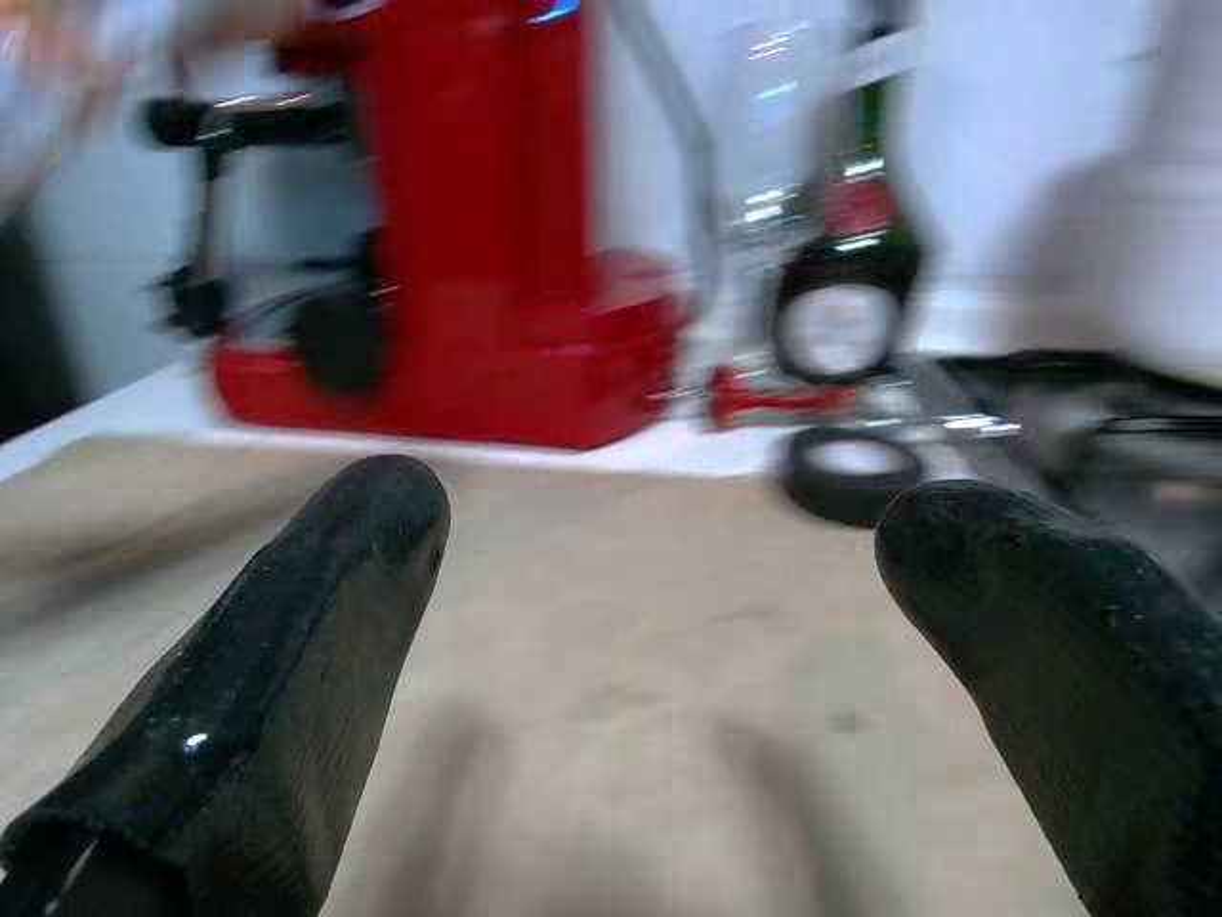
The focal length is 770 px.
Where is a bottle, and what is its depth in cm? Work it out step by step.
Pixel: (846, 281)
Edge pixels: (822, 213), (919, 246)
Size in pixels = √((919 - 822)² + (246 - 213)²) = 102 px
Physical size ≈ 5.8 cm
Distance from the camera = focal length × physical size / size in pixels = 770 × 5.8 / 102 = 43.8 cm
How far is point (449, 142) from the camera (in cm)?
33.5
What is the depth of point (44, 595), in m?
0.257
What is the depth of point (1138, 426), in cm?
34.0
